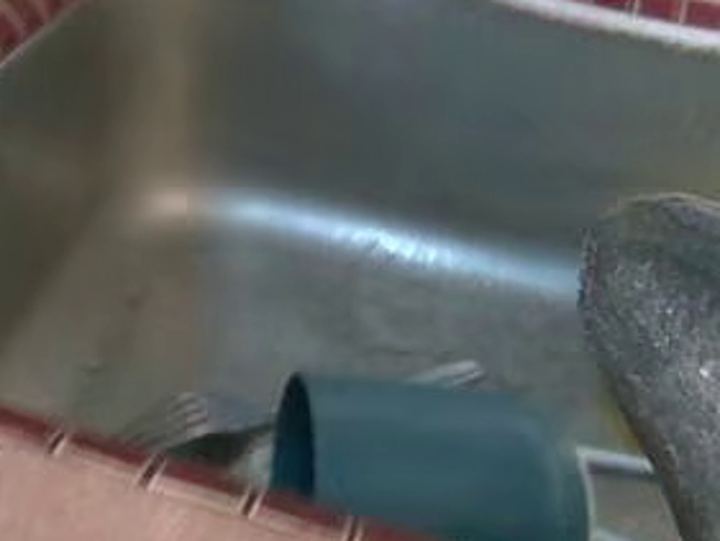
Question: In this picture, how far from the camera is the spot at (224, 452)?
Answer: approx. 41.6 centimetres

Question: How much distance separates the camera from the spot at (216, 91)?
Answer: approx. 48.6 centimetres

Question: What's the distance between the fork at pixel (196, 421) and the spot at (224, 452)?
Answer: approx. 2.2 centimetres

Question: Figure out the depth difference between the fork at pixel (196, 421) and the closer spot at (372, 539)
Answer: approx. 22.8 centimetres

Question: Is the spot at (375, 32) farther from the camera than the spot at (316, 416)? (yes/no)
Answer: yes

Question: Check whether the spot at (539, 449) lies at a greater depth than the spot at (147, 219). (yes/no)
Answer: no

